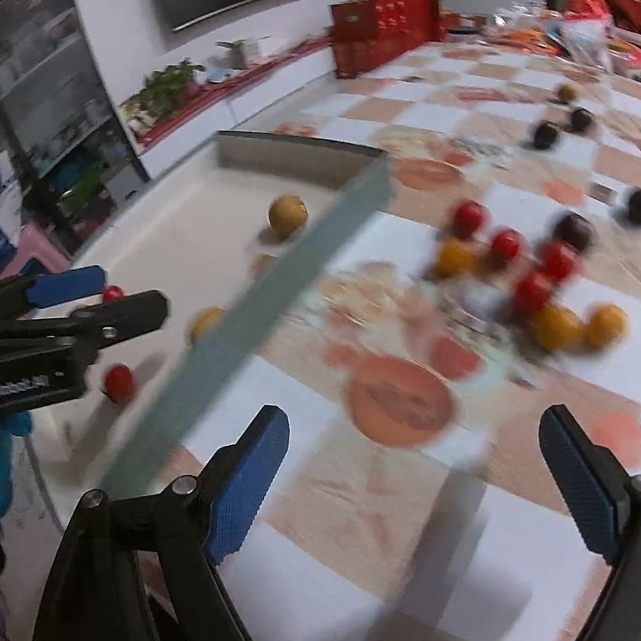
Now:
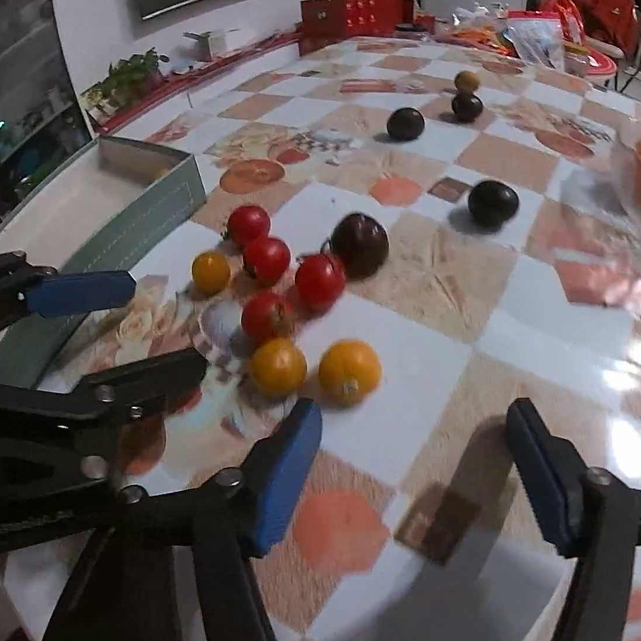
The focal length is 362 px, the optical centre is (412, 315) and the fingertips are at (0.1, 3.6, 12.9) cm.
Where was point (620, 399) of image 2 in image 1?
out of view
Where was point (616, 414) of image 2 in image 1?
out of view
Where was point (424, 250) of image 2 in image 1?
[606, 240]
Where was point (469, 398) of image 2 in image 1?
out of view
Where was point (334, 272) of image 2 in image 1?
[573, 256]
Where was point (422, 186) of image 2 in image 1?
[581, 190]
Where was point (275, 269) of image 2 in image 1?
[513, 254]
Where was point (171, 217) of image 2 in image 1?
[369, 209]
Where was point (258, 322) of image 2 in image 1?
[532, 295]
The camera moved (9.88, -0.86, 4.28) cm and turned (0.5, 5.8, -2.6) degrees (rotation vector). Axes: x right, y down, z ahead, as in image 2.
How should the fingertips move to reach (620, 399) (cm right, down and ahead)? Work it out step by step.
Same point in image 1: out of view, so can't triangulate
Depth: about 12.7 cm
Right of the camera: about 8.5 cm
Down from the camera: about 3.4 cm
From the fingertips = (right, down, depth) - fingertips = (8.5, 3.4, 12.7) - (0.1, 3.6, 12.9) = (8.4, -0.2, -0.2) cm
Would closing now pinch that exact spot? no
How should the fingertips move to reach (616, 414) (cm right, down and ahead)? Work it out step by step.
Same point in image 1: out of view, so can't triangulate
Depth: about 12.3 cm
Right of the camera: about 8.1 cm
Down from the camera: about 3.9 cm
From the fingertips = (right, down, depth) - fingertips = (8.1, 3.9, 12.3) - (0.1, 3.6, 12.9) = (8.0, 0.3, -0.6) cm
Would closing now pinch that exact spot? no
